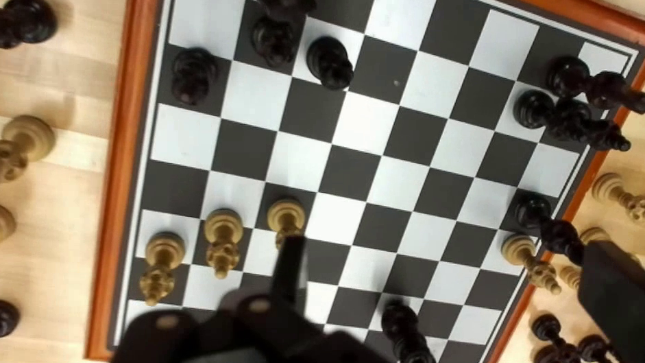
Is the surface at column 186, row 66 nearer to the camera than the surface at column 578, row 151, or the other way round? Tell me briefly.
The surface at column 186, row 66 is in front.
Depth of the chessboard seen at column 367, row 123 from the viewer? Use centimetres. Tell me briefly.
That's 36.1cm.
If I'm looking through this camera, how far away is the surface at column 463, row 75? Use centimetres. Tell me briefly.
It's about 35.4cm away.
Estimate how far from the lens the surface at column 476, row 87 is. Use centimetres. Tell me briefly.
That's 35.8cm.
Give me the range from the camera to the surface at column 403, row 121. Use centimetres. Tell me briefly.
Maybe 36.2cm.
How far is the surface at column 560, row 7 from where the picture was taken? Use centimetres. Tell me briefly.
About 34.6cm.
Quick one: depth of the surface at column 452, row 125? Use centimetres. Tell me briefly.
36.8cm or so.
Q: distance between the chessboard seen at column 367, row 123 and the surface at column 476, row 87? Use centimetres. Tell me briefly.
Roughly 8.2cm in a straight line.
